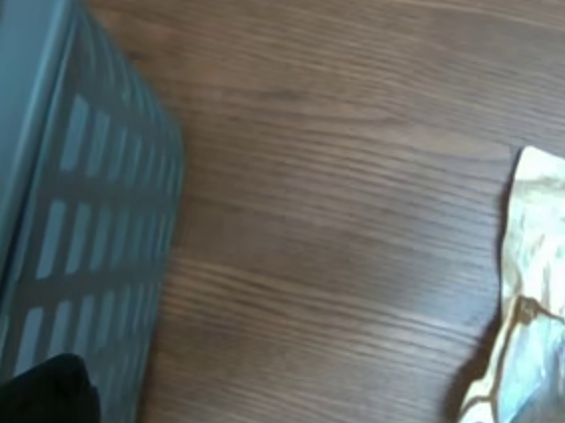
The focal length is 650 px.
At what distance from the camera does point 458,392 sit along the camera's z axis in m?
0.417

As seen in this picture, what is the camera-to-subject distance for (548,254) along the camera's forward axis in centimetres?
38.5

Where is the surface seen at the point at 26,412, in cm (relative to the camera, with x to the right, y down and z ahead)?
(-2.9, 2.3, 8.4)

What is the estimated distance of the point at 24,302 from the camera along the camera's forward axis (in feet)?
0.760

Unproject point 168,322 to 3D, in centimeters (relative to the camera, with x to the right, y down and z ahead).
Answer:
(-7.0, 7.1, 44.9)

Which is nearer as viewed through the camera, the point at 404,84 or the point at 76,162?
the point at 76,162

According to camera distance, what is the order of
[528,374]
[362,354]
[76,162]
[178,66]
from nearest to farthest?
[76,162] → [528,374] → [362,354] → [178,66]

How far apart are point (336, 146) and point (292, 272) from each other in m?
0.088

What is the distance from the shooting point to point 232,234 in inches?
17.55

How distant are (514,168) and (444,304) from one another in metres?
0.102

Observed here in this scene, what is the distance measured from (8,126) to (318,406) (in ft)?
1.019

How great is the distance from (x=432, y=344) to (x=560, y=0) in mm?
253

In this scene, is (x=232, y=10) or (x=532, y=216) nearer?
(x=532, y=216)

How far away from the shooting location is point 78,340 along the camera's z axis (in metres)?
0.292

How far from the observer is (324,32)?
0.444 meters

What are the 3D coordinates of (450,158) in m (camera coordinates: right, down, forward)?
(0.113, -0.035, 0.425)

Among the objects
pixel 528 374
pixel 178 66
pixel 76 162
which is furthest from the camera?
pixel 178 66

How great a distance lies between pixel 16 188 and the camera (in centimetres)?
17.3

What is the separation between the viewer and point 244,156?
44.7 centimetres

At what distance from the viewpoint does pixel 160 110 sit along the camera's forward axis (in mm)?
372

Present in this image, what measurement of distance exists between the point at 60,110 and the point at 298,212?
229 mm

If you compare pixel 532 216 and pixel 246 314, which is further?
pixel 246 314

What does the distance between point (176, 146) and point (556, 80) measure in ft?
0.833
